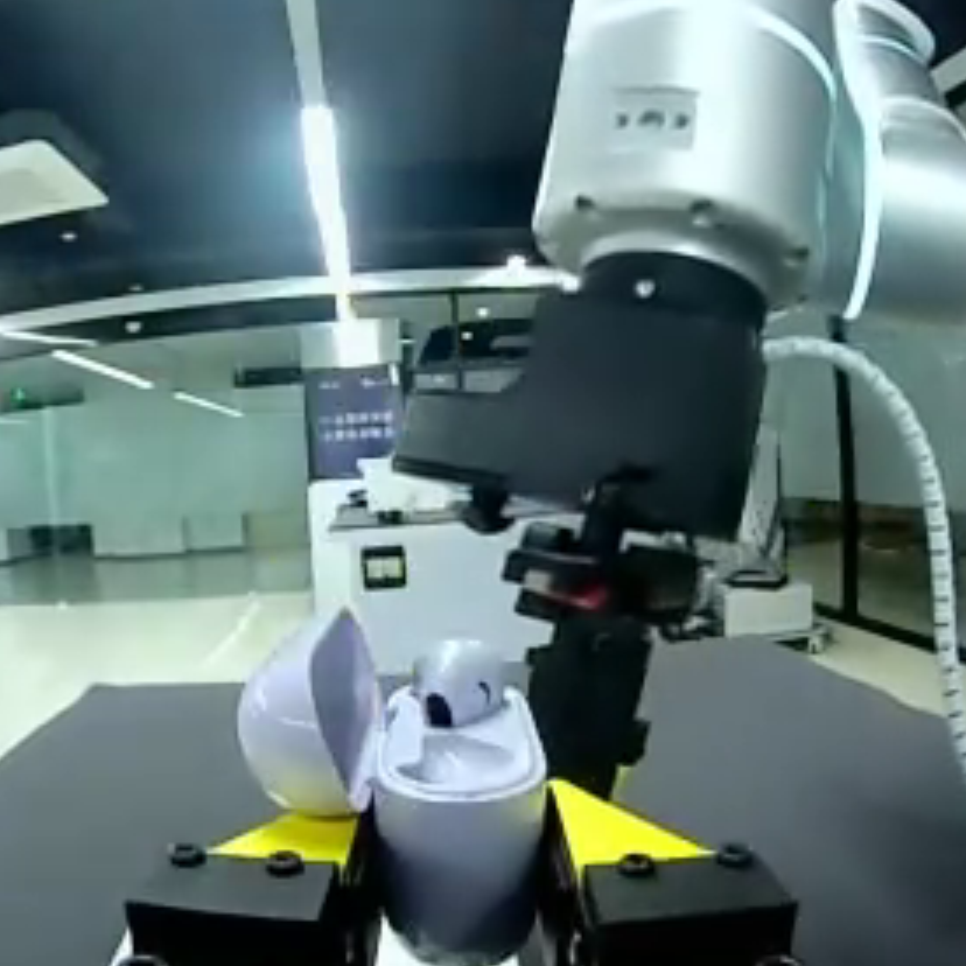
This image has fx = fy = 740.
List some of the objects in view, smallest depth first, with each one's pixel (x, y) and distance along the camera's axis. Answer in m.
1. white earbud: [460, 684]; 0.110 m
2. dark poster board: [351, 414]; 4.061 m

